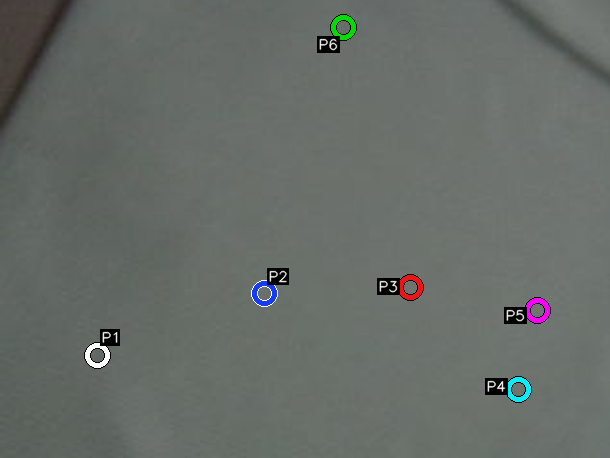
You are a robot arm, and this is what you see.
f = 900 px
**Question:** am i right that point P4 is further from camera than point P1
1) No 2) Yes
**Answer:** 2

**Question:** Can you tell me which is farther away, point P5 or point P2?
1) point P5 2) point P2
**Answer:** 1

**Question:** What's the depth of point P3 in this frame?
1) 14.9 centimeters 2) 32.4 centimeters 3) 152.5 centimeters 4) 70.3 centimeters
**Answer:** 2

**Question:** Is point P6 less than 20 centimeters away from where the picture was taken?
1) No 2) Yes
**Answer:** 1

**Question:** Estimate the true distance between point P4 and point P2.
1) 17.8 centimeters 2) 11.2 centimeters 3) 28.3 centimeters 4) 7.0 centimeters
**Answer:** 2

